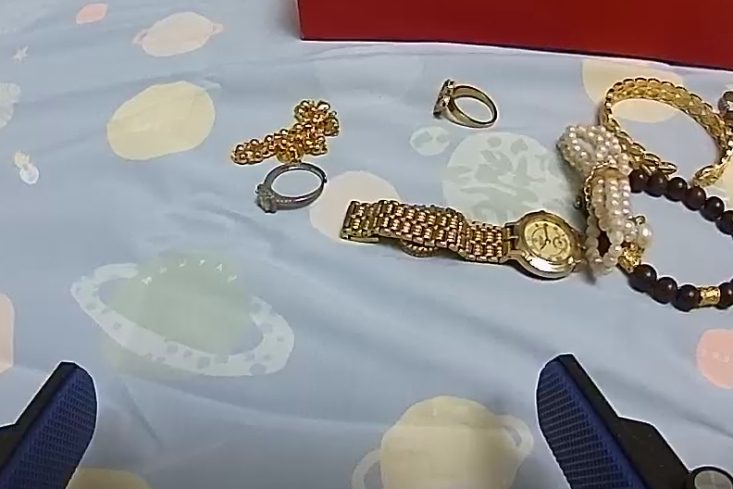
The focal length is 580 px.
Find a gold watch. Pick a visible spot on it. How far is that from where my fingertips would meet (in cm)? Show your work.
Where the fingertips would meet: at (319, 361), depth ≈ 13.1 cm
Gold watch: at (539, 244), depth ≈ 16.6 cm
Forward = object depth − fingertip depth = 16.6 − 13.1 = 3.5 cm
Right of the fingertips ≈ 6.7 cm
Down from the fingertips ≈ -2.5 cm
Total distance = √(forward² + right² + down²) = √(3.5² + 6.7² + (-2.5)²) = 8.0 cm
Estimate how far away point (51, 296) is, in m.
0.17
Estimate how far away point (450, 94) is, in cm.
21.1
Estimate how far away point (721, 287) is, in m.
0.15
